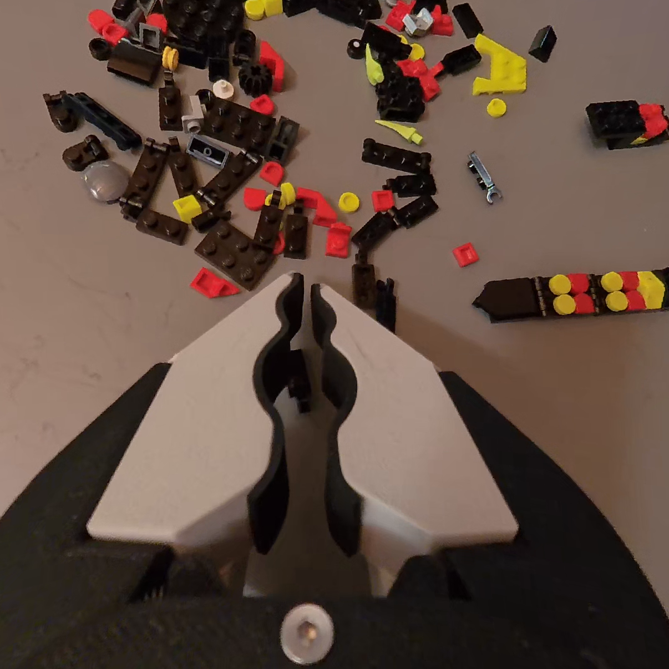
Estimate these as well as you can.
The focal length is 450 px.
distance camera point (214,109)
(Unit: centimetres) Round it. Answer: around 17 cm
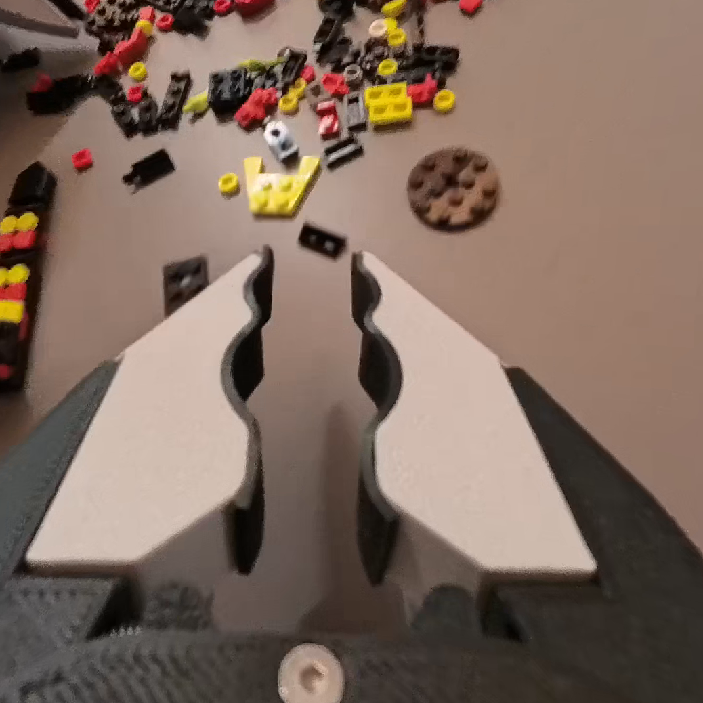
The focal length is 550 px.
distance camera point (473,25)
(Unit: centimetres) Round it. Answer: around 22 cm
